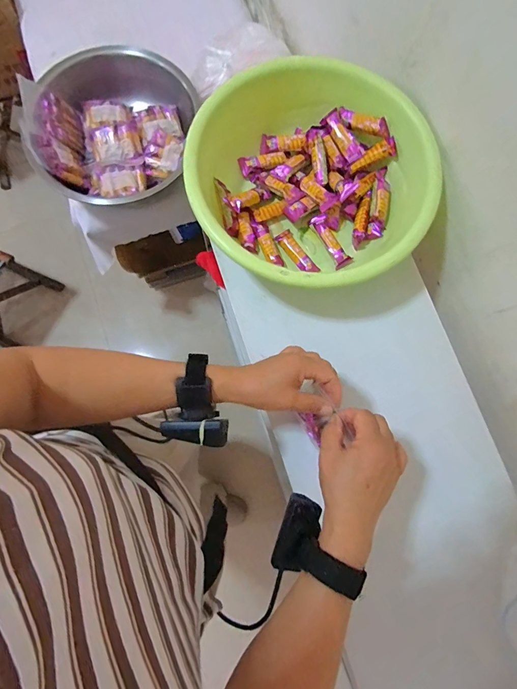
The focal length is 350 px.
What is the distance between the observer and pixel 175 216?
0.911m

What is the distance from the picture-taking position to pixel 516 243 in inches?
17.37

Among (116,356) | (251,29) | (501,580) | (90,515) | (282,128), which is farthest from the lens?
(251,29)

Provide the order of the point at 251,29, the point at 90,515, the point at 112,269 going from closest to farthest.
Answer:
the point at 90,515 < the point at 251,29 < the point at 112,269

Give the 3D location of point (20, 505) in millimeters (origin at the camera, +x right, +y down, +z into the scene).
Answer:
(-137, 92, 203)

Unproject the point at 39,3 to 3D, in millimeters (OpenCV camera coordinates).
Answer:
(-610, -948, 988)

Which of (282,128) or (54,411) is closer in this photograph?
(54,411)

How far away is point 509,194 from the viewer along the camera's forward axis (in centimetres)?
44.9

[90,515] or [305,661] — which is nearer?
[90,515]

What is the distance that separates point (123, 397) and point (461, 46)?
0.572m

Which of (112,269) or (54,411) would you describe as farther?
(112,269)

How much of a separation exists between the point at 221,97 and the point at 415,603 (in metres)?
0.747

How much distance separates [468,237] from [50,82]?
0.927 m

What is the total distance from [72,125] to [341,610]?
1016mm

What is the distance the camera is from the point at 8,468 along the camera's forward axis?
21.9 cm

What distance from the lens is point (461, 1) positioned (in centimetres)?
41.9

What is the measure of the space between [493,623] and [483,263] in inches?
18.42

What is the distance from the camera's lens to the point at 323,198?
0.535 meters

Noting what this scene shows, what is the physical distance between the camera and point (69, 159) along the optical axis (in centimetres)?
78.6

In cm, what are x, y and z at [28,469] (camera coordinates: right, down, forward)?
(-14.7, 8.0, 22.7)

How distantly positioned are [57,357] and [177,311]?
1.036 meters

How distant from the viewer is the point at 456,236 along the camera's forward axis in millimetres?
520

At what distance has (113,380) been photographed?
0.349 m
